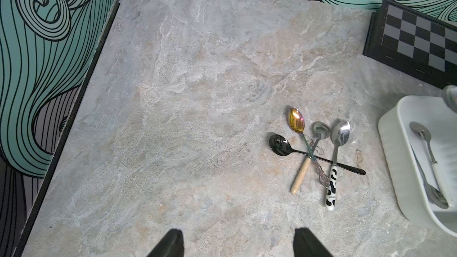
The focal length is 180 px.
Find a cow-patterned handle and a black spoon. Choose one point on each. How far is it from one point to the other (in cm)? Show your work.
Cow-patterned handle: at (333, 183), depth ≈ 33.9 cm
Black spoon: at (280, 145), depth ≈ 35.5 cm
Offset in the image plane ≈ 11.8 cm
Depth offset = 35.5 − 33.9 = 1.6 cm
Total distance = √(offset in the image plane² + depth offset²) = √(11.8² + 1.6²) = 11.9 cm
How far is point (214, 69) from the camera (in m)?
0.416
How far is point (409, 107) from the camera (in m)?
0.382
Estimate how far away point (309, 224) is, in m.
0.322
